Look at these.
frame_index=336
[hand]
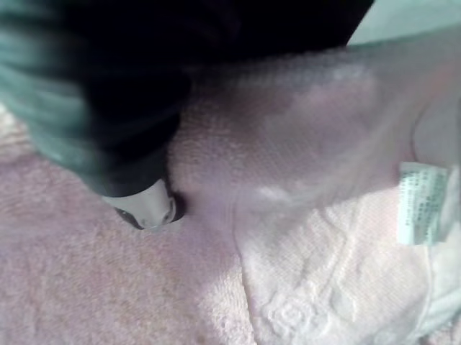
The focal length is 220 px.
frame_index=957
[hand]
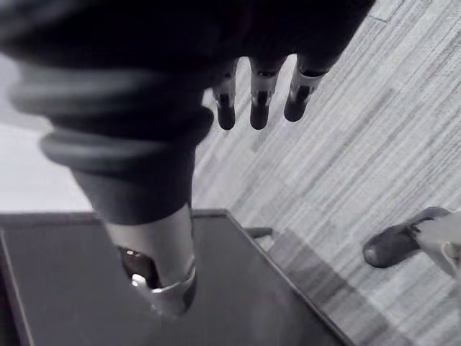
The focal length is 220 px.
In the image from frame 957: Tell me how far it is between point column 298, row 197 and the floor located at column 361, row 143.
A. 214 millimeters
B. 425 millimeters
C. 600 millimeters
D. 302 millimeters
A
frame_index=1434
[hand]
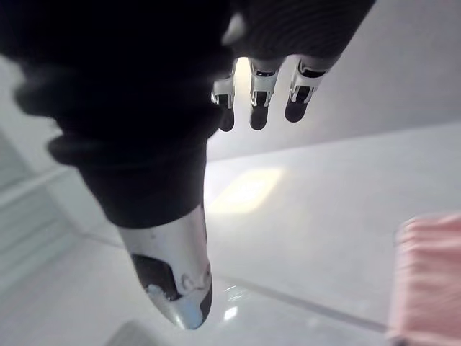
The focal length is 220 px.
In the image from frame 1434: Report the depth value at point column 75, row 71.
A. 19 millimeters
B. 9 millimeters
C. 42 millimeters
C
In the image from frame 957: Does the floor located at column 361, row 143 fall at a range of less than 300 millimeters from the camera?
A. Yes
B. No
B
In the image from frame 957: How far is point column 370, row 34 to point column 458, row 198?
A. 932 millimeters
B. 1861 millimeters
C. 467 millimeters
C
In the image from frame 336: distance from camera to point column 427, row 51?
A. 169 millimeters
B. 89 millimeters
B
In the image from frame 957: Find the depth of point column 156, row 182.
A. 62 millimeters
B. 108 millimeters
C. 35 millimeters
A
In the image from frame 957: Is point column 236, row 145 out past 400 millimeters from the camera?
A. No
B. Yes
B
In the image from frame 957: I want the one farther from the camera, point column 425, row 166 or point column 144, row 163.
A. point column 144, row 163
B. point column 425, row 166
B
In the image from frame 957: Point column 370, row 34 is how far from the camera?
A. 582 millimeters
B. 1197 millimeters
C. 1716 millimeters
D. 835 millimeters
A
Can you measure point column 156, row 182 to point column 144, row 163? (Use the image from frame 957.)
8 millimeters
